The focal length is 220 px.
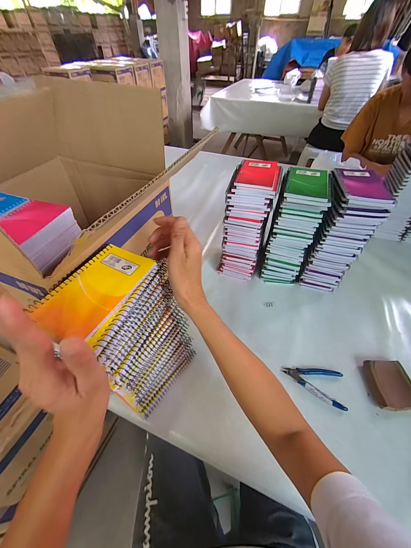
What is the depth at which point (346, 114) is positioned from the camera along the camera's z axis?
1.686 m

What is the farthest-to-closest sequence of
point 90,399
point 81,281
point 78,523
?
1. point 78,523
2. point 81,281
3. point 90,399

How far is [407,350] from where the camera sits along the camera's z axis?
493 millimetres

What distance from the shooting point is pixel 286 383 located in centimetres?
45.6

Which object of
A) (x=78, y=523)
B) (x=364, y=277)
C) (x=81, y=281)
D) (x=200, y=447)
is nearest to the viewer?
(x=81, y=281)

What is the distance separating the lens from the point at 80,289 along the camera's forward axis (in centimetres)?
26.3

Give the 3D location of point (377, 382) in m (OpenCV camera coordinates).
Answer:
(0.343, 0.218, 0.441)

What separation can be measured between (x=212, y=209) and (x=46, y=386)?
81.3cm

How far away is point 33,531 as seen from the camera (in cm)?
20.9

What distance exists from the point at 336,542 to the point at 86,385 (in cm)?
26.0

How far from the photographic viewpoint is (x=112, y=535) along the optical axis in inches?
36.69

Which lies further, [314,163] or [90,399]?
[314,163]

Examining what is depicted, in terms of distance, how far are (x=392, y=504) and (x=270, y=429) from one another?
0.257 meters

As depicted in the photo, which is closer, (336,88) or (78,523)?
(78,523)

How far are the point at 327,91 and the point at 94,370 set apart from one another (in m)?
2.470

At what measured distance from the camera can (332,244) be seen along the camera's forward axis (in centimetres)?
50.1

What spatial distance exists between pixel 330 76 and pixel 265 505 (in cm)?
252.4

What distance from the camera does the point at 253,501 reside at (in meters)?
0.485

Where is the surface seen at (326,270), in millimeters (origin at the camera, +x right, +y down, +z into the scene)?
(311, -9, 564)

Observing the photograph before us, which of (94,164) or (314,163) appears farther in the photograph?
(314,163)

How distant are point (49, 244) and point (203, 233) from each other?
0.537 metres

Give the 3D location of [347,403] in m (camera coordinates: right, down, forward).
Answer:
(0.276, 0.251, 0.428)

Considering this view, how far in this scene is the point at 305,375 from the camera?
1.517 ft
